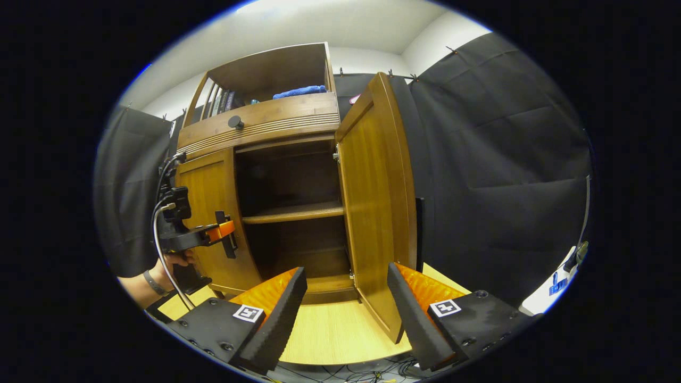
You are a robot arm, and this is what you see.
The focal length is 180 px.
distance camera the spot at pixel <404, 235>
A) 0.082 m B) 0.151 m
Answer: B
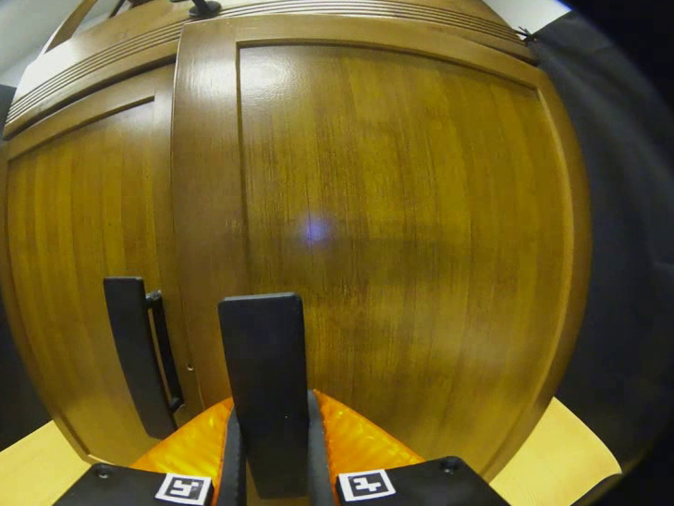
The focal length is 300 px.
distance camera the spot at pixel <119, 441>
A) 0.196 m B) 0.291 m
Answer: A
